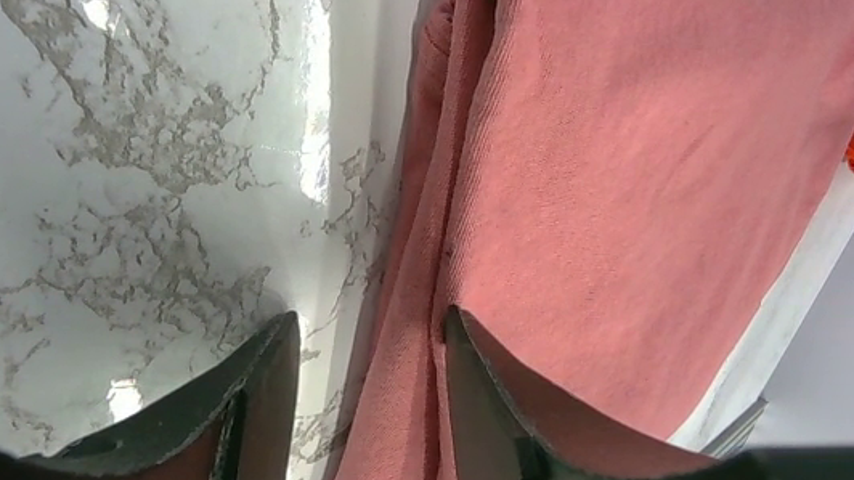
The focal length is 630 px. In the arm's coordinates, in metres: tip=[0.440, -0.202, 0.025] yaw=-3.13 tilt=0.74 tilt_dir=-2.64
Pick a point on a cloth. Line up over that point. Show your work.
Cloth: pixel (634, 105)
Going straight down, the gripper lands at: (335, 295)
Offset right in the image: about 0.073 m
Offset up in the image: about 0.041 m
Image right, in the arm's axes = (cos(yaw), sin(yaw)) = (cos(-3.13), sin(-3.13)) = (-1.000, -0.012)
Image up, in the arm's axes = (-sin(yaw), cos(yaw)) = (0.012, -1.000)
Move = offset right * image right + offset up * image up = 0.073 * (-1.000, -0.012) + 0.041 * (0.012, -1.000) = (-0.073, -0.042) m
Target = tip + move = (0.440, -0.202) + (-0.073, -0.042) = (0.367, -0.244) m
Distance to move = sqrt((-0.073)^2 + (-0.042)^2) = 0.084 m
Lined up before moving (within 0.02 m)? 0.084 >= 0.02, so no
